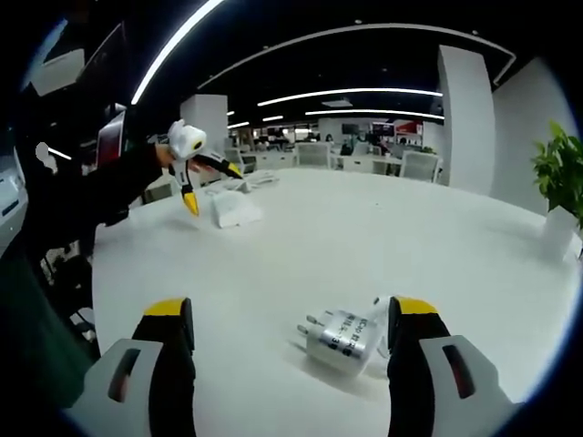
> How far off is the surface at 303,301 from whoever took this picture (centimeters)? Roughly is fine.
The camera is 19cm from the surface at 303,301.
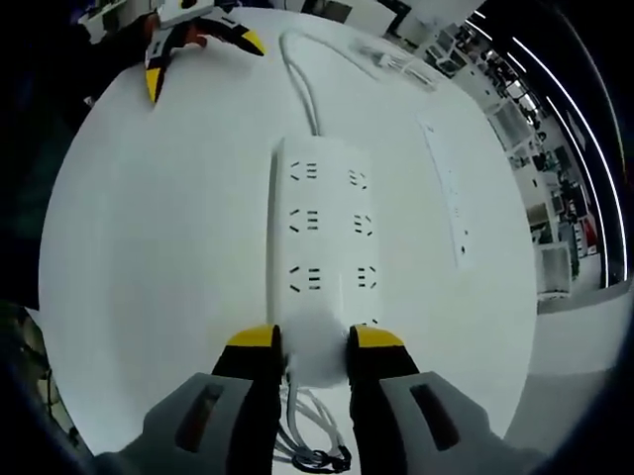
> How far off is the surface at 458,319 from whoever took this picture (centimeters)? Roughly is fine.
The camera is 22cm from the surface at 458,319.
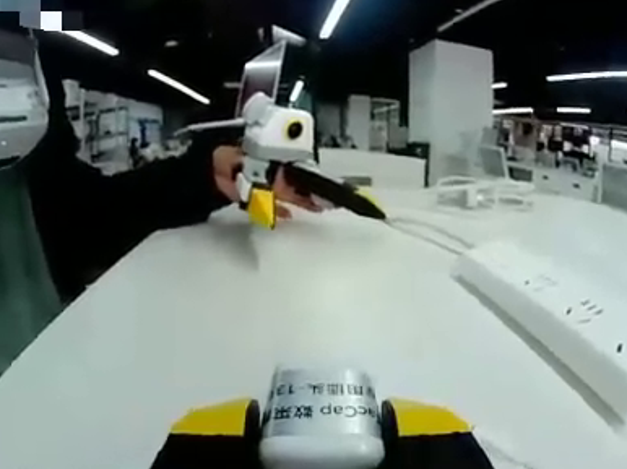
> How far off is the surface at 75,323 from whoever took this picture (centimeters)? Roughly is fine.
The camera is 18cm from the surface at 75,323.
